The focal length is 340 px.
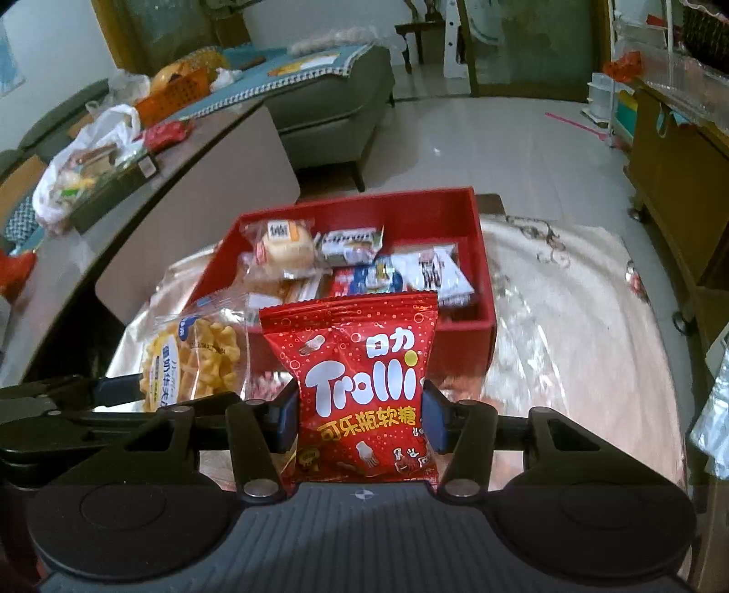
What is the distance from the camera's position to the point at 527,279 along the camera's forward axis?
324mm

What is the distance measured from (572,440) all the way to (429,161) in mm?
1142

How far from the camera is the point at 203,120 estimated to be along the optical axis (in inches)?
26.38

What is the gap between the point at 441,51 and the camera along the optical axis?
206.7cm

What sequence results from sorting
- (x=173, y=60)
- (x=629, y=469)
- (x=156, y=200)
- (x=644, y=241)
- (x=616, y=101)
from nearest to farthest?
(x=629, y=469)
(x=156, y=200)
(x=644, y=241)
(x=616, y=101)
(x=173, y=60)

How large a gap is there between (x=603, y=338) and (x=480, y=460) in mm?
276

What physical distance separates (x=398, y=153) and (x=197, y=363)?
45.51 inches

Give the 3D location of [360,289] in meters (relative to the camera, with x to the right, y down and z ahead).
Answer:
(-0.003, -0.019, 0.340)

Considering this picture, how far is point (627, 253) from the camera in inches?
12.35

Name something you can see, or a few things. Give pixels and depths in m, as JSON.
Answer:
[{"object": "red Trolli gummy bag", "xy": [359, 387], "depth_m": 0.127}, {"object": "white bar wrapper", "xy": [350, 246], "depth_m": 0.361}]

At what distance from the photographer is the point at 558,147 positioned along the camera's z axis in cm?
98.9

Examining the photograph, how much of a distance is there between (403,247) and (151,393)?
30.3 cm

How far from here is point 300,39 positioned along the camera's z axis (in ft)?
3.23

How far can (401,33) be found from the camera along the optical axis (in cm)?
186.4

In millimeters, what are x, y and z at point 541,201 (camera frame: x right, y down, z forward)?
(492, -298, 818)

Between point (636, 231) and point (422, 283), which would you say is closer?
point (422, 283)

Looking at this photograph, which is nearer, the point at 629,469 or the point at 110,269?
the point at 629,469

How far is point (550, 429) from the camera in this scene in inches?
3.05
